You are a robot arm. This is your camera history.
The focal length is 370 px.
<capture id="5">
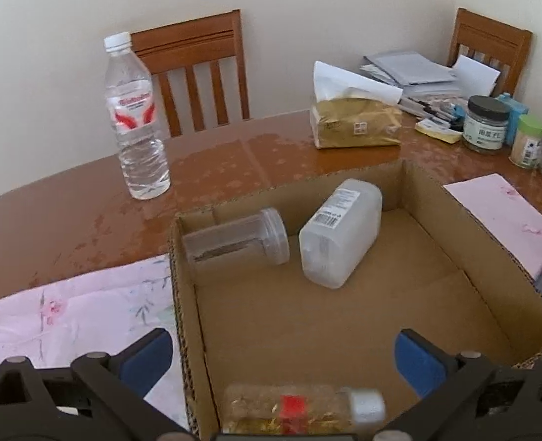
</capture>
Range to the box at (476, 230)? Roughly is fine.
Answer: 11 inches
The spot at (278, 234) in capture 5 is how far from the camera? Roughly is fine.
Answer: 13 inches
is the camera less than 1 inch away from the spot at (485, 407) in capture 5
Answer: no
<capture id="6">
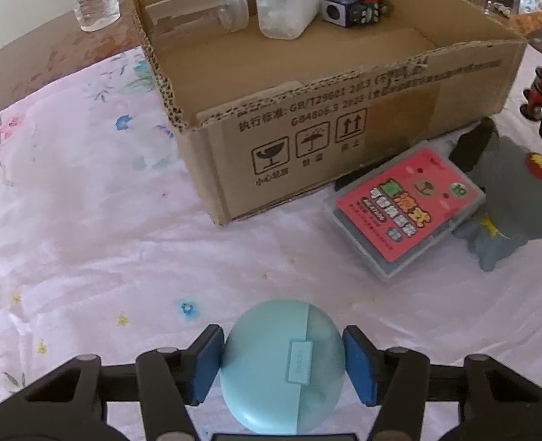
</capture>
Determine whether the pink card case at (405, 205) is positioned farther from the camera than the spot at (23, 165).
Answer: no
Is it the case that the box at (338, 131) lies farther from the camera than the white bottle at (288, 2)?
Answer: no
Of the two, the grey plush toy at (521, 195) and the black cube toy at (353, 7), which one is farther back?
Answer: the black cube toy
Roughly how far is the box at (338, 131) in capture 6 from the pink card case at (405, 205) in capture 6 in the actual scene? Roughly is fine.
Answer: 2 inches
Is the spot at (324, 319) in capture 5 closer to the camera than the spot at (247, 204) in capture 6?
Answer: no
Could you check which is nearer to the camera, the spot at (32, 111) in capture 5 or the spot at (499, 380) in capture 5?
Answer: the spot at (499, 380) in capture 5
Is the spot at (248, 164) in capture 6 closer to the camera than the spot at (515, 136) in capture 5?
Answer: yes
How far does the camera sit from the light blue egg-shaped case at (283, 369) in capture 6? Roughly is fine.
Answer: 5 inches
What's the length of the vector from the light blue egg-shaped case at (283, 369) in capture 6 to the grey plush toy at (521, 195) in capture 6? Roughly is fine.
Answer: 5 inches
